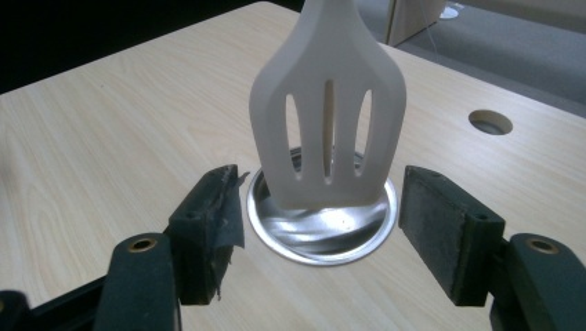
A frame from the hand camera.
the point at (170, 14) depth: 71.6 cm.
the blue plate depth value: Not in view.
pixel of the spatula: (329, 116)
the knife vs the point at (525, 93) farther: Not in this picture.
